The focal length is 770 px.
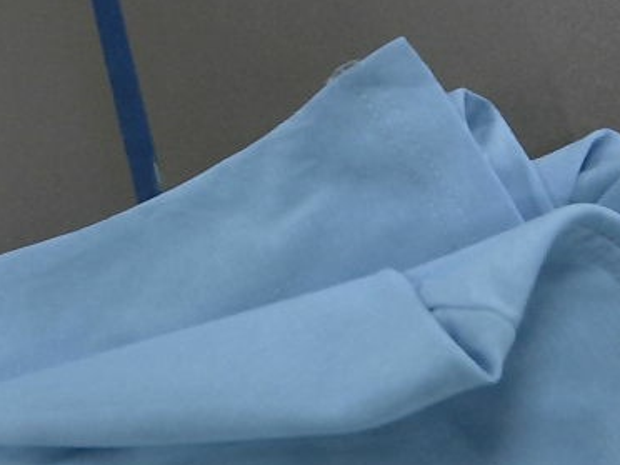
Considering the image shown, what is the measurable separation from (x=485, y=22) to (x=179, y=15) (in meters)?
0.103

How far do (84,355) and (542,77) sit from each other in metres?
0.158

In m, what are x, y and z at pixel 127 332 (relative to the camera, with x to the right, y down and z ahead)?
(-0.055, 0.030, 0.234)

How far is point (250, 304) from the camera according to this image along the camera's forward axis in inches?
8.81

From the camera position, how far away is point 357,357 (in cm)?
19.3

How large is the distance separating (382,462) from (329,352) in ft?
0.114

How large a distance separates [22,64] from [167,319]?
114 millimetres

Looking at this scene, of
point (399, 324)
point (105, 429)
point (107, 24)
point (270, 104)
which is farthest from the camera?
point (107, 24)

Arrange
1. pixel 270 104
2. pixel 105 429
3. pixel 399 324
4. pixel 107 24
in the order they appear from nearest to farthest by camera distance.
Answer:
pixel 399 324 < pixel 105 429 < pixel 270 104 < pixel 107 24

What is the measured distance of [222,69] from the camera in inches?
9.85

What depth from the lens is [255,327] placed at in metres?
0.209

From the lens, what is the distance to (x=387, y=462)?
0.671 feet

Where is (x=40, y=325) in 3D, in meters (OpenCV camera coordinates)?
(-0.083, 0.029, 0.241)

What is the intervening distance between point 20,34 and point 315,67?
0.374ft

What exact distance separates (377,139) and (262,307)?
58 millimetres

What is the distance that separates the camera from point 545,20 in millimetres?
218

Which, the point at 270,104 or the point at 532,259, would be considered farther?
the point at 270,104

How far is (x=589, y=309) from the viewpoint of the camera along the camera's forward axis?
19.9 cm

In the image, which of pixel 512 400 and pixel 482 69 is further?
pixel 482 69

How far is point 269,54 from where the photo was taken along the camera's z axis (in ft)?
0.807

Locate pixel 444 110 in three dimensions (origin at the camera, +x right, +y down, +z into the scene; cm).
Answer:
(3.8, -3.5, 21.8)

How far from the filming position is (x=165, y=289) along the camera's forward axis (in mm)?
232
